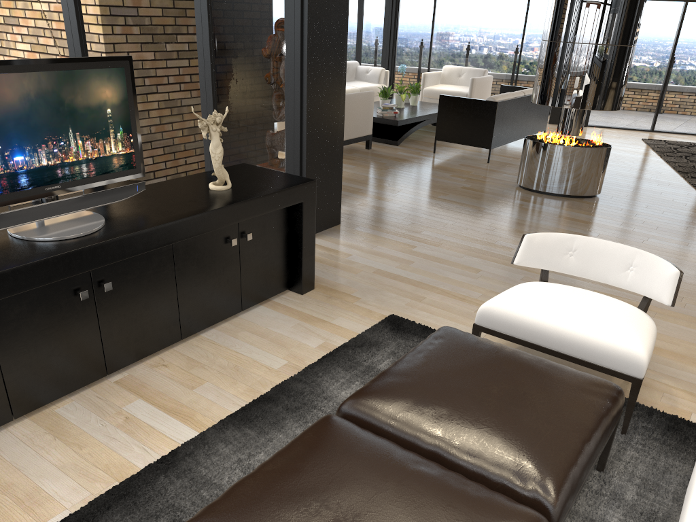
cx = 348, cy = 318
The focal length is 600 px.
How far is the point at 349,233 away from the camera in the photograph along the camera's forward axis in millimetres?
5062

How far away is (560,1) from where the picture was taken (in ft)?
18.8

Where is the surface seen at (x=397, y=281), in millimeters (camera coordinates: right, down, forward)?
(345, -258, 4205)

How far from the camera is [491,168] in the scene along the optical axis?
24.4ft

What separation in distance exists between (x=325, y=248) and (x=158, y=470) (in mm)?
2668

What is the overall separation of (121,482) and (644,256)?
8.60 feet

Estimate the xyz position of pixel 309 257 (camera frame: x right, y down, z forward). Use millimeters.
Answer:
(-248, -391, 3878)

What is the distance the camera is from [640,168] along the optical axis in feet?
25.7

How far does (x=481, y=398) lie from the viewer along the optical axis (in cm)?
212

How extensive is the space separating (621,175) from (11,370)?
7157 mm

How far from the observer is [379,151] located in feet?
26.3

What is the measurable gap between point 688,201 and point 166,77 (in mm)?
5562

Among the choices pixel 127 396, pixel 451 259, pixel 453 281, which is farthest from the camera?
pixel 451 259

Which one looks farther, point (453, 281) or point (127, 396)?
point (453, 281)

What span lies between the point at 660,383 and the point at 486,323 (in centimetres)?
104

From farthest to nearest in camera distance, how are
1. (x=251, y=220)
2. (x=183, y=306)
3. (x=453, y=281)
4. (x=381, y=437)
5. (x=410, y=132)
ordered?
(x=410, y=132) → (x=453, y=281) → (x=251, y=220) → (x=183, y=306) → (x=381, y=437)

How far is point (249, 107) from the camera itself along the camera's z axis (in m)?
4.13

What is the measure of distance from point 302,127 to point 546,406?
3.18m

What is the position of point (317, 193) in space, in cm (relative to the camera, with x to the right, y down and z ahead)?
(-25, -102, 487)

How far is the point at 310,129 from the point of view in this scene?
457 centimetres

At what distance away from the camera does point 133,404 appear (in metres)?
2.81

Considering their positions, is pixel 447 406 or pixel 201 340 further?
pixel 201 340

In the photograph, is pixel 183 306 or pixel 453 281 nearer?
pixel 183 306
